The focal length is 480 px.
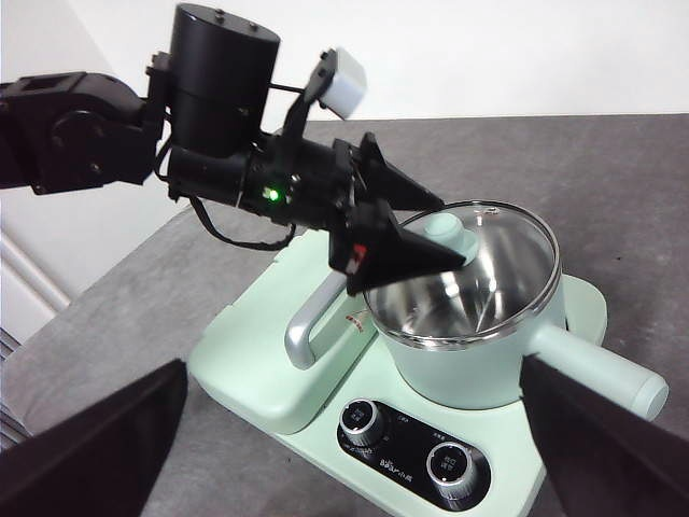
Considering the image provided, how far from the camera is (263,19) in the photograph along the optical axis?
98.0 centimetres

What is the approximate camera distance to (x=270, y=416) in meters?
0.422

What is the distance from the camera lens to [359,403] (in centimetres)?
40.7

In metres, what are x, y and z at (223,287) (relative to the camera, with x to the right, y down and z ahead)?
(-0.197, 0.046, 0.737)

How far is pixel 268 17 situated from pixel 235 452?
2.698 ft

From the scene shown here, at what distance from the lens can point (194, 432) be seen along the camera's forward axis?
0.545 m

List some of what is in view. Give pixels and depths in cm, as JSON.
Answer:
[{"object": "steamer", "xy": [474, 357], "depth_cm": 34.2}]

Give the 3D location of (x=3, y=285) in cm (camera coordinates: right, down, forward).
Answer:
(-96.4, 8.0, 134.3)

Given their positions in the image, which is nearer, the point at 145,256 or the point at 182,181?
the point at 182,181

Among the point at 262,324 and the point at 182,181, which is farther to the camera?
the point at 262,324

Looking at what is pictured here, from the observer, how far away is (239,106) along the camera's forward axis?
0.941 feet

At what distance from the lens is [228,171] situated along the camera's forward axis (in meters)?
0.307

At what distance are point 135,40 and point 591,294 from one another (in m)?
1.245

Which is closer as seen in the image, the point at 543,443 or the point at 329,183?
the point at 543,443

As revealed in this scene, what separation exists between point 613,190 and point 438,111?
381mm

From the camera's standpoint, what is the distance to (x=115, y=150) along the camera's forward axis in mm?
296

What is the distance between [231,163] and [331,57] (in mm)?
91

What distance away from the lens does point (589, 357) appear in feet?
1.036
